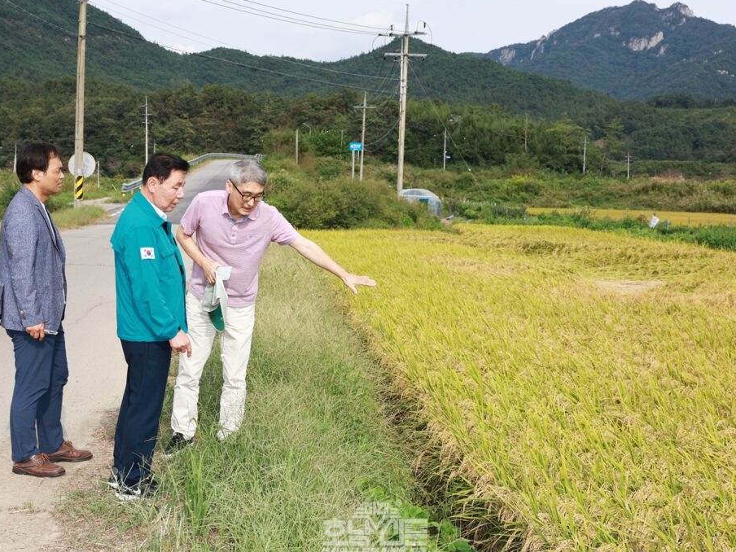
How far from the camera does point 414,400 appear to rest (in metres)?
4.94

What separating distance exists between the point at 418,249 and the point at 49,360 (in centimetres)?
1070

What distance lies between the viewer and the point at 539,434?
3741mm

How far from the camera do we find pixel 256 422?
4.40 metres

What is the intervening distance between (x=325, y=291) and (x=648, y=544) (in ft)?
24.7

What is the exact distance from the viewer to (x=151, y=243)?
12.9ft

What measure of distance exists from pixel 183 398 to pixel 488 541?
1.98m

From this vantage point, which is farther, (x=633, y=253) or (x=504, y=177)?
(x=504, y=177)

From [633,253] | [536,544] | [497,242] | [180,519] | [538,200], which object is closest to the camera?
[536,544]

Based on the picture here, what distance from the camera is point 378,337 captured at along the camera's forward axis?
257 inches

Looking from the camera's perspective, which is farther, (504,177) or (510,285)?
(504,177)

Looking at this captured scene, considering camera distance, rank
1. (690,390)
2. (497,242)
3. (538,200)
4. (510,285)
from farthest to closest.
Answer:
(538,200) → (497,242) → (510,285) → (690,390)

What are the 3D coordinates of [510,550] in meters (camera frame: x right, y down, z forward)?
(0.62, 1.19, 3.42)

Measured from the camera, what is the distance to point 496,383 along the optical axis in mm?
4619

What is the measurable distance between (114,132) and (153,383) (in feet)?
267

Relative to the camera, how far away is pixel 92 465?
4454 mm

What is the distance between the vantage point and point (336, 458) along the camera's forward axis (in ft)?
13.0

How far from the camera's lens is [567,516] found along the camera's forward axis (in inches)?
116

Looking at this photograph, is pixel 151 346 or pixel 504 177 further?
pixel 504 177

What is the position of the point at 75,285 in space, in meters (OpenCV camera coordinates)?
(-4.32, 0.14, 11.67)

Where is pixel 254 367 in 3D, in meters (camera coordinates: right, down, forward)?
(-0.82, 0.66, 5.73)

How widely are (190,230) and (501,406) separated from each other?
201 centimetres

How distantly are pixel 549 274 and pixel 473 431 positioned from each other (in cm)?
742
